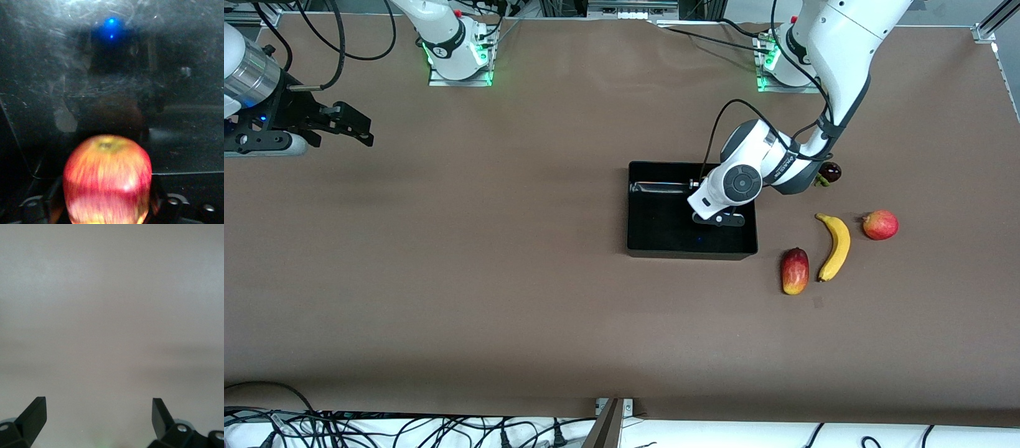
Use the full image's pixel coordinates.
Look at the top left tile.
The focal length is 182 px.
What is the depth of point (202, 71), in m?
0.137
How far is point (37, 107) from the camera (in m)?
0.152
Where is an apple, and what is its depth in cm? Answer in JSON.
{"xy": [107, 176], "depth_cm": 12.0}
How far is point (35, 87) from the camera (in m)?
0.143
